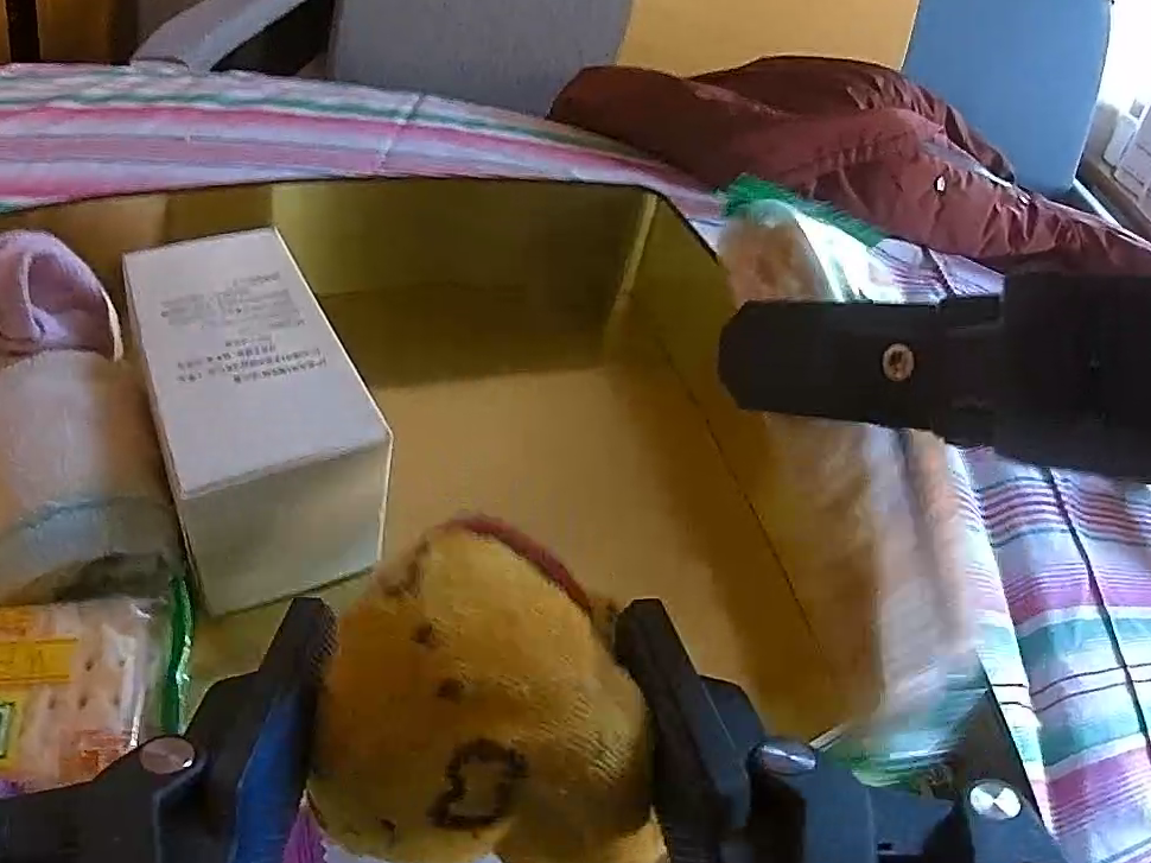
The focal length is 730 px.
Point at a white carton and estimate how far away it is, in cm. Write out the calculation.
Pixel: (277, 440)
Opposite edges: (160, 437), (366, 388)
Apparent size = √((366 − 160)² + (437 − 388)²) = 212 px
Actual size ≈ 4.9 cm
Distance = focal length × actual size ÷ apparent size = 730 × 4.9 ÷ 212 = 16.9 cm
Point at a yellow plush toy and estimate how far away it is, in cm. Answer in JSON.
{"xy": [481, 719], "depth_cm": 8.1}
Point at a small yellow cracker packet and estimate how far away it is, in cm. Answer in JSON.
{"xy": [32, 698], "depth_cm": 12.2}
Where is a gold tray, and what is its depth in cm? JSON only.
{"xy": [527, 334], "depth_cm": 27.9}
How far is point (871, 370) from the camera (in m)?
0.095
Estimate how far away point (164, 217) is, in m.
0.239
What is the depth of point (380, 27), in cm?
85.9
